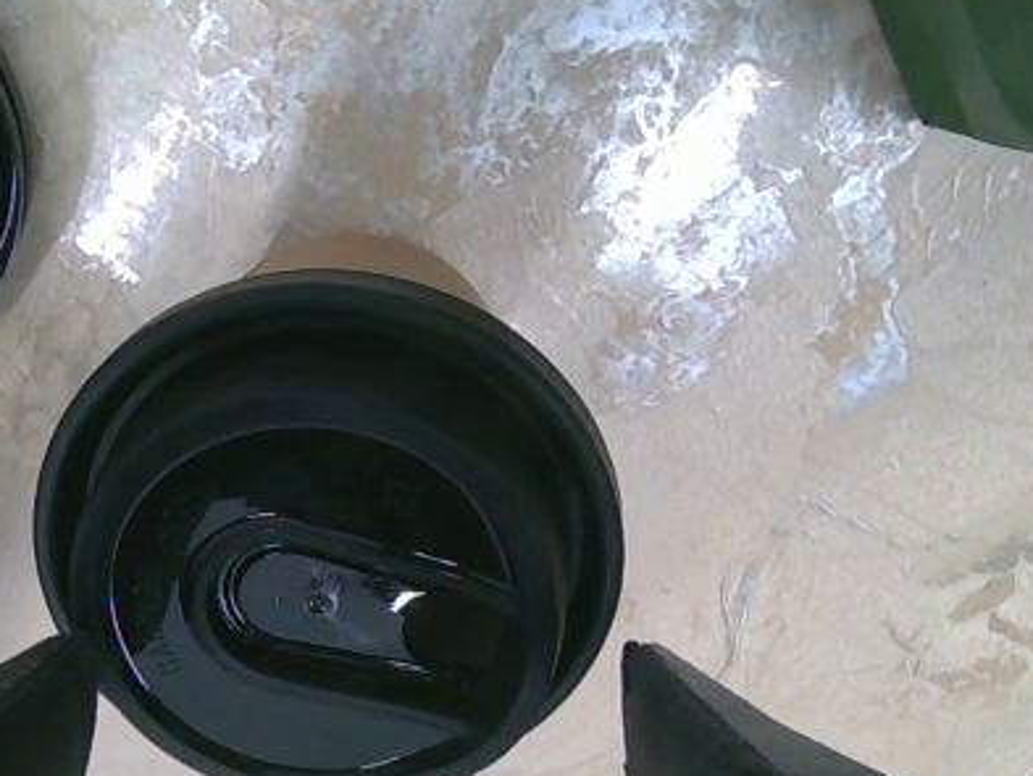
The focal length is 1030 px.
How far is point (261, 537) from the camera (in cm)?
13.1
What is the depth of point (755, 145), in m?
0.219
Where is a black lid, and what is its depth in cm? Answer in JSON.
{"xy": [332, 524], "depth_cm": 13.1}
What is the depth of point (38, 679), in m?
0.121
